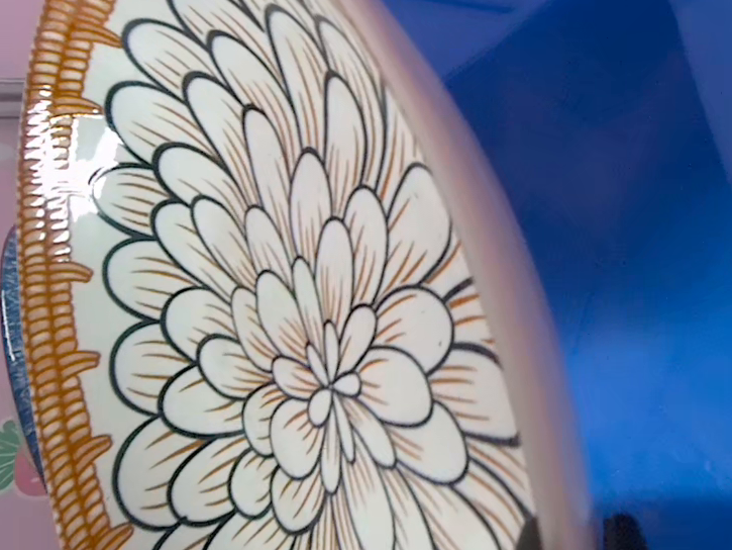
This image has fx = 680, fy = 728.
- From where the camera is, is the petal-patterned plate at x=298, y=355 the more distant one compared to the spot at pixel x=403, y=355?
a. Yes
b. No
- a. Yes
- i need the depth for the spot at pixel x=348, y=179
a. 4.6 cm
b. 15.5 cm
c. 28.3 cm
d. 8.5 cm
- b. 15.5 cm
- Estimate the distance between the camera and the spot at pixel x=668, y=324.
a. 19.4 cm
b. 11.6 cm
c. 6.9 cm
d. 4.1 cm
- a. 19.4 cm
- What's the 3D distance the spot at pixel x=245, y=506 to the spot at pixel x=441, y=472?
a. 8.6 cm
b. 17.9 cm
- a. 8.6 cm
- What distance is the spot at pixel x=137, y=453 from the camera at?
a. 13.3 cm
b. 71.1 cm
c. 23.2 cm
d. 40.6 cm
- c. 23.2 cm
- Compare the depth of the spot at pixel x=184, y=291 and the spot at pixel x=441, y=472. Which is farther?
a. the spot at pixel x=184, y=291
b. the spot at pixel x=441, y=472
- a. the spot at pixel x=184, y=291
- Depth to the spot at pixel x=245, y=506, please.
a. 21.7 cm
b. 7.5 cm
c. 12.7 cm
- a. 21.7 cm
